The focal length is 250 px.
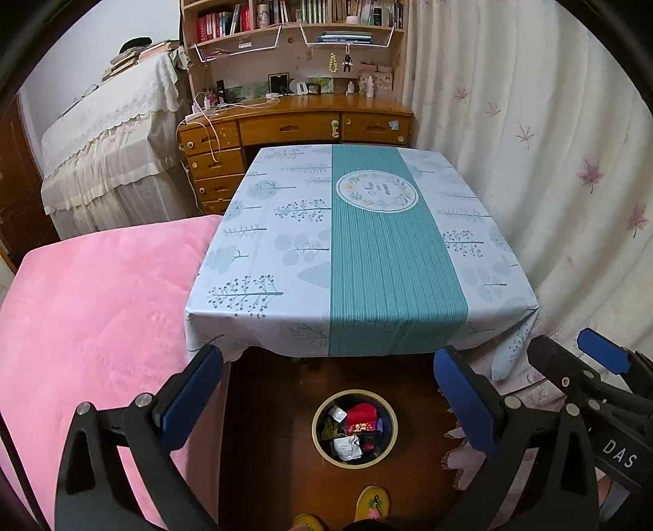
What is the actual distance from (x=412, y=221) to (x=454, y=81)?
2.042ft

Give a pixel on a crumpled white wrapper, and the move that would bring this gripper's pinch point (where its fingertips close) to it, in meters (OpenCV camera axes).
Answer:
(347, 446), offset (0.064, 0.469, 0.495)

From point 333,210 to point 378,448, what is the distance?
2.252ft

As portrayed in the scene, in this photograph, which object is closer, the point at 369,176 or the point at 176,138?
the point at 369,176

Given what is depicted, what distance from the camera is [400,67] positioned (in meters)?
0.973

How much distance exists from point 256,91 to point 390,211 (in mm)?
1394

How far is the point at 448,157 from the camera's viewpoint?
0.765 m

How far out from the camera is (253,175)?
644mm

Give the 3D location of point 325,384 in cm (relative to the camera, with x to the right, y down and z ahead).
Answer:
(-0.2, 41.8, 91.6)

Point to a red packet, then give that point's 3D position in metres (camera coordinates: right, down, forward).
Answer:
(361, 414), at (0.110, 0.426, 0.690)

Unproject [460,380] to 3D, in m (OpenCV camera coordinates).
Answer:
(0.053, 0.041, 0.083)

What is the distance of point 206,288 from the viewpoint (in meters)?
0.398

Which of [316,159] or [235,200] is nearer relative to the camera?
[235,200]

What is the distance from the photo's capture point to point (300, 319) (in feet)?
1.210

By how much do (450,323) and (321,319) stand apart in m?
0.214

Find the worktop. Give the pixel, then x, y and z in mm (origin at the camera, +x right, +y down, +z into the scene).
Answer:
(285, 228), at (-79, -95, 490)

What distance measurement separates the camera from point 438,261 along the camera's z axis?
17.12 inches

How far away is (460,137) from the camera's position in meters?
0.666

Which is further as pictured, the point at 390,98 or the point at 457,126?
the point at 390,98

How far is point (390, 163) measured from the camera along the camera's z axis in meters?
0.689
